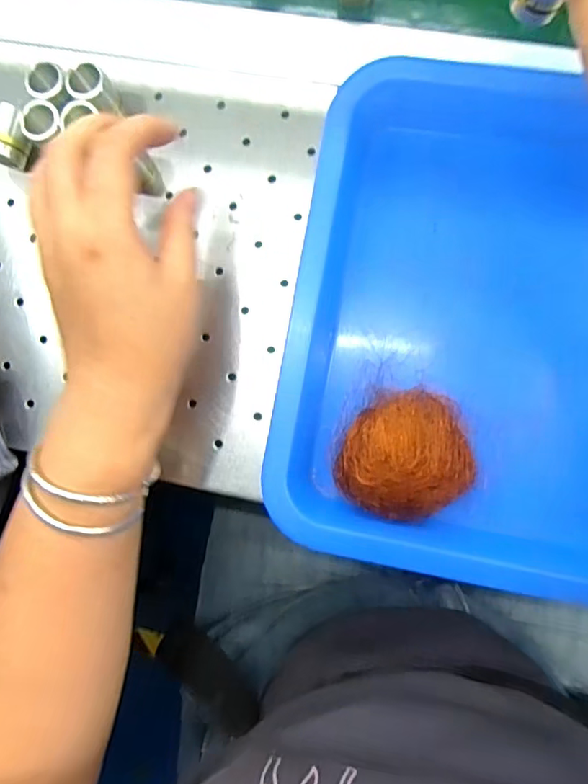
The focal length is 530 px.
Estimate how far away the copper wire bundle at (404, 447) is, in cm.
27.5
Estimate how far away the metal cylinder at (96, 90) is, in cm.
30.6
